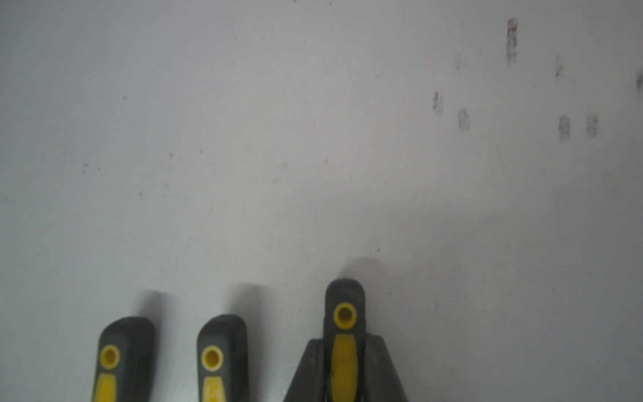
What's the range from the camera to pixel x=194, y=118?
12.5 centimetres
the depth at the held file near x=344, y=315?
8.7 centimetres
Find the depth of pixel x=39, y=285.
11.8 centimetres
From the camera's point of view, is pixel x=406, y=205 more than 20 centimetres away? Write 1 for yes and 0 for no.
0
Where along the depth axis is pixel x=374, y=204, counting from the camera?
10.8 centimetres
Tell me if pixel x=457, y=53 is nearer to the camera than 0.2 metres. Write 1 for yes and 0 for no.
1
